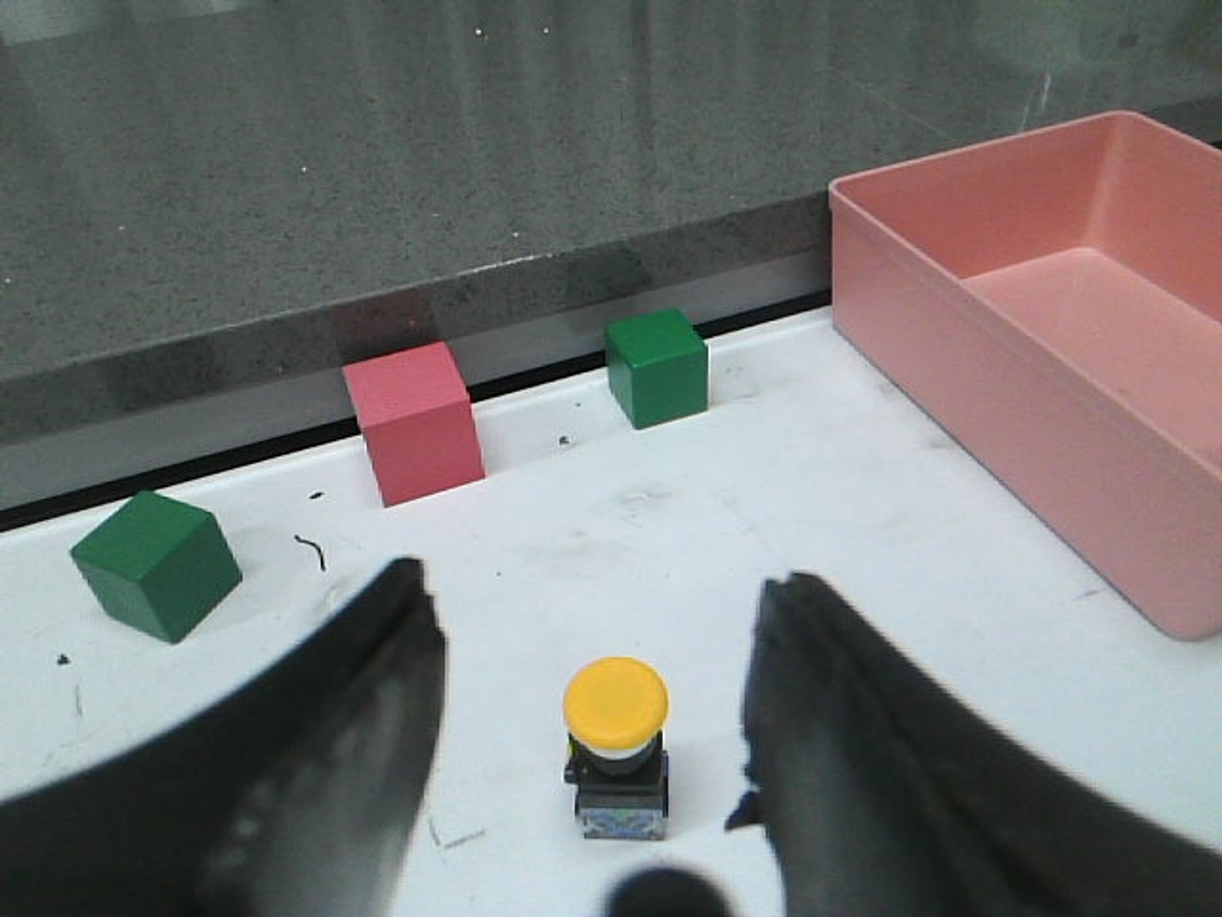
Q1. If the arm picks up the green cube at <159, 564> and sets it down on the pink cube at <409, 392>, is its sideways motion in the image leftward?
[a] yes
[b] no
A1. b

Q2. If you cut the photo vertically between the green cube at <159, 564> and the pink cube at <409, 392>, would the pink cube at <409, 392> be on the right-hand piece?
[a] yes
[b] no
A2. a

